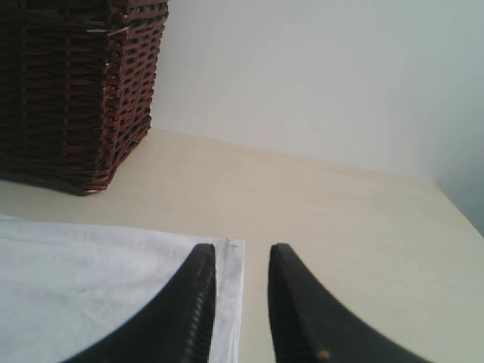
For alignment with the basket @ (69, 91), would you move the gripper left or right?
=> left
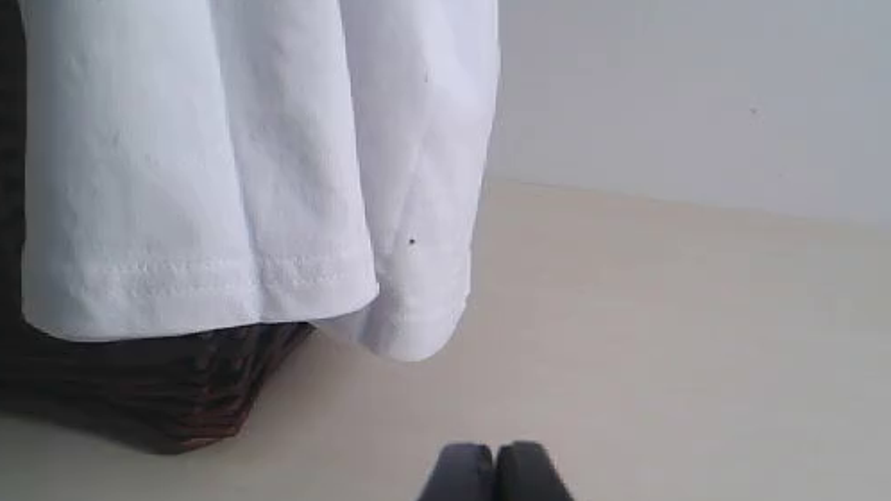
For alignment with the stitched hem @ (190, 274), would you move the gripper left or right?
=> left
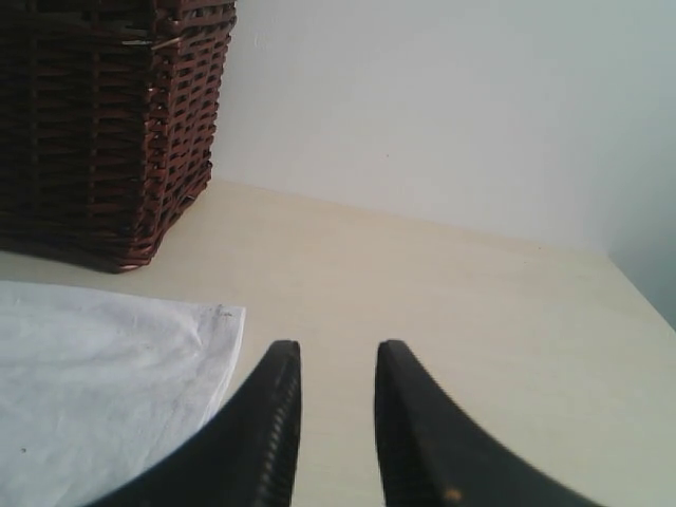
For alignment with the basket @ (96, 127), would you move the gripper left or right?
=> left
